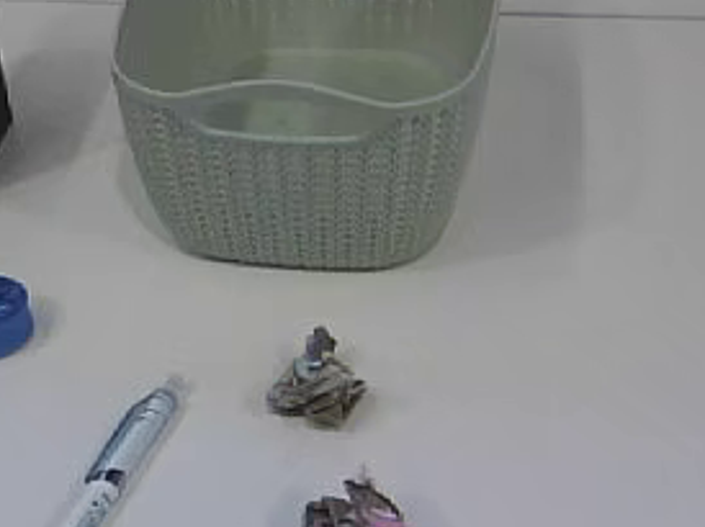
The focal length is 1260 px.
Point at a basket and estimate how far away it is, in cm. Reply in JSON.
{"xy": [302, 39], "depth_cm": 67.2}
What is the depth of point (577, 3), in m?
0.695
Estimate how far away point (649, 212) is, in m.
0.563
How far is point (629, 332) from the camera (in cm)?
50.8
